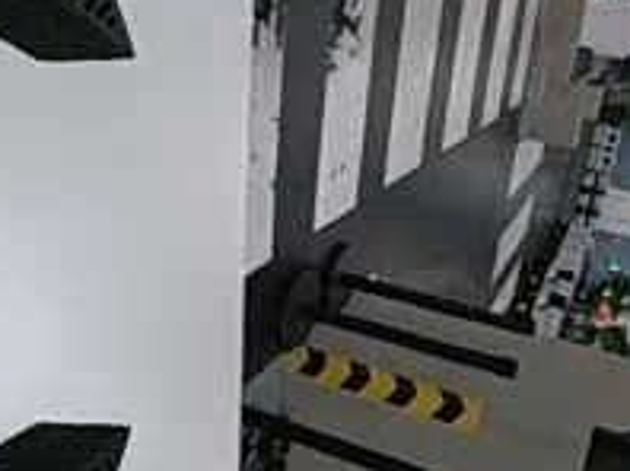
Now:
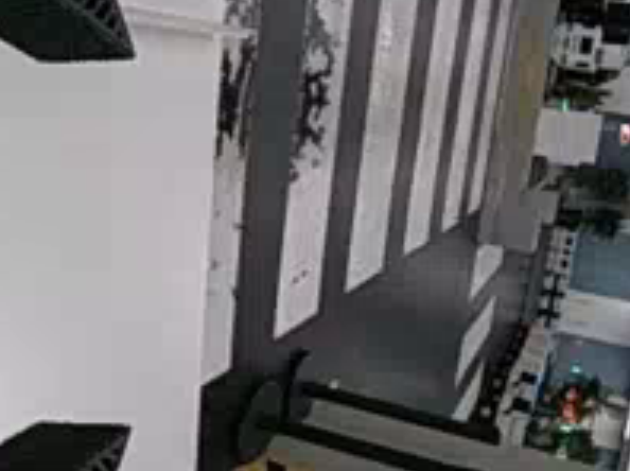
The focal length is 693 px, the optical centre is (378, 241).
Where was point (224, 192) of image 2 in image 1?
[261, 80]
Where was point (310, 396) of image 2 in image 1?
[349, 287]
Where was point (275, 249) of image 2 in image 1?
[313, 142]
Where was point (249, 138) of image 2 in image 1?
[286, 26]
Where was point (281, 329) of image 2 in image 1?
[320, 222]
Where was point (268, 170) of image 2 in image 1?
[305, 61]
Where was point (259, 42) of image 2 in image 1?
out of view
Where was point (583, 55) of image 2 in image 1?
out of view
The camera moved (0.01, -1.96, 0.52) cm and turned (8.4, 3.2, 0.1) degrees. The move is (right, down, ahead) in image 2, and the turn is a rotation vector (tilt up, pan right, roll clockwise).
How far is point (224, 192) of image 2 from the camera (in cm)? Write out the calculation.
In image 1: (261, 80)
Lens distortion: small
Without the rotation = (261, 80) rotated by (-8.4, -3.2, -0.1) degrees = (224, 183)
Parallax in y = 183 − 192 = -9 px, too small to triangulate
Depth ≈ 212.7 cm
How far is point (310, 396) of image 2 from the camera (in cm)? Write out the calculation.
In image 1: (349, 287)
Lens distortion: small
Without the rotation = (349, 287) rotated by (-8.4, -3.2, -0.1) degrees = (309, 391)
Parallax in y = 391 − 396 = -5 px, too small to triangulate
Depth ≈ 299.1 cm
